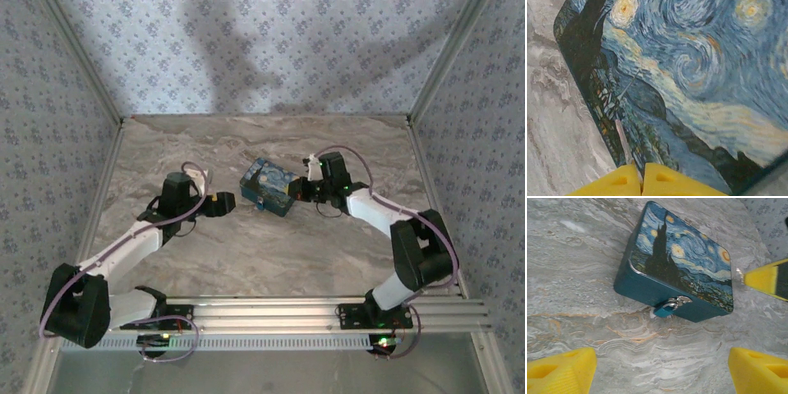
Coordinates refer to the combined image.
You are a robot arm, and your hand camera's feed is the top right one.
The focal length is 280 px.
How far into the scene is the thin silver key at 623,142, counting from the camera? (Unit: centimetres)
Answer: 14.8 cm
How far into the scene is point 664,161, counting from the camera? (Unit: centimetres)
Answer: 13.2 cm
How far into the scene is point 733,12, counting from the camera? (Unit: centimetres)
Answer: 11.5 cm
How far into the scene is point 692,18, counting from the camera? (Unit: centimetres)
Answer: 12.8 cm
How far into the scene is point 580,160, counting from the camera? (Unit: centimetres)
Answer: 29.1 cm
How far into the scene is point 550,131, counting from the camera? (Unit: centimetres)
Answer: 33.2 cm
